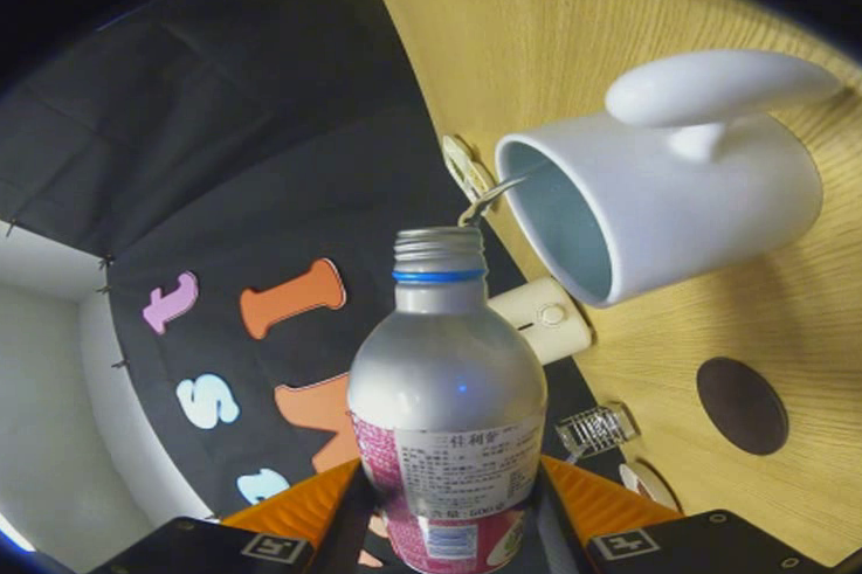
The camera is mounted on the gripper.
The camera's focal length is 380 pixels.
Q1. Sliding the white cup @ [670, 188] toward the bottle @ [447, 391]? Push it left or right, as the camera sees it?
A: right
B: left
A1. B

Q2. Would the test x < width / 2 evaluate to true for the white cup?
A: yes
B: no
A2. B

